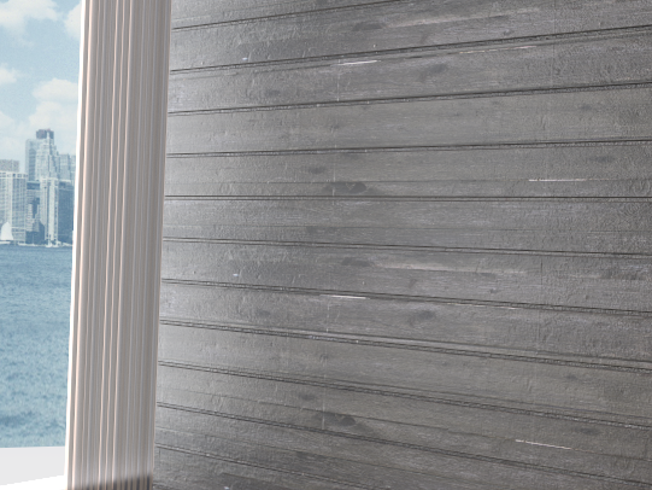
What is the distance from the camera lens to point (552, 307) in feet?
8.17

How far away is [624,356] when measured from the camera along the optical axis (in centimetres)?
237

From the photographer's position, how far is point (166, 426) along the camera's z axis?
323 cm

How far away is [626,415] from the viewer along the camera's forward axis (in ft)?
7.76

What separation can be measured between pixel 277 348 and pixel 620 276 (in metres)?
1.01

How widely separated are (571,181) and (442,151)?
358 millimetres

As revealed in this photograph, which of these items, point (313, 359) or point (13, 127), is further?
point (13, 127)

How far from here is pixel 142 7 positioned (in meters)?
3.80

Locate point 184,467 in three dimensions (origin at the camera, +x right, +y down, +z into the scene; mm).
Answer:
(-423, 667, 3178)

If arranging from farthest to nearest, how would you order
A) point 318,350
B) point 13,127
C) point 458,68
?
1. point 13,127
2. point 318,350
3. point 458,68

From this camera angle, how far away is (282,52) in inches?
118

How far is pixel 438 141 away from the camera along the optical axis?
269 centimetres

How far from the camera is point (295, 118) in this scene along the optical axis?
297cm

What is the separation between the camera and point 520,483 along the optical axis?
2515 mm

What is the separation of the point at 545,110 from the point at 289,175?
0.78 metres

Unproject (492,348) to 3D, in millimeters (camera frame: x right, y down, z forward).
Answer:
(403, 250, 2576)

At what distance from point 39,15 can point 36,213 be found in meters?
5.76

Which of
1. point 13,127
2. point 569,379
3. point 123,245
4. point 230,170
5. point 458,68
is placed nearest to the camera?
point 569,379

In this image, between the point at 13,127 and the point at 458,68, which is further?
the point at 13,127

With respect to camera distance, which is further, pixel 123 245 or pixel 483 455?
pixel 123 245

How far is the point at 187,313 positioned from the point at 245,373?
28cm

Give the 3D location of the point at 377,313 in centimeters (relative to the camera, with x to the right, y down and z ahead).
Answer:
(14, 18, 278)

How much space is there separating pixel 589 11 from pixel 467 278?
0.68 m
